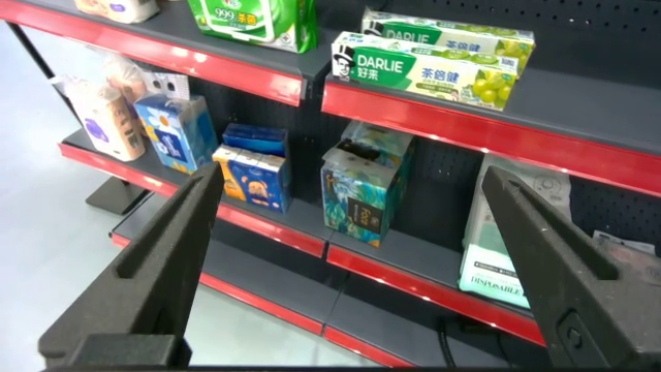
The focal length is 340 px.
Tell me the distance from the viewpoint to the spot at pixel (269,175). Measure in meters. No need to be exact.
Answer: 0.65m.
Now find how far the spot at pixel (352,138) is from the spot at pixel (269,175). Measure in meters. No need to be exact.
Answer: 0.17m.
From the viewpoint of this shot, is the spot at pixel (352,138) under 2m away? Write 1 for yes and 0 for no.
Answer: 1
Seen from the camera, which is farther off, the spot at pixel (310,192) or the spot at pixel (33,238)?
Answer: The spot at pixel (33,238).
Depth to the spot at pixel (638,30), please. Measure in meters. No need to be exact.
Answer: 0.48m.
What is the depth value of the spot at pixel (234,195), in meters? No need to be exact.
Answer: 0.73m.
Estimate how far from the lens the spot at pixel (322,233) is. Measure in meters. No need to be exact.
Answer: 0.70m.
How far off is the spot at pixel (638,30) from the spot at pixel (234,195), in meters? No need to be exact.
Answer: 0.73m.
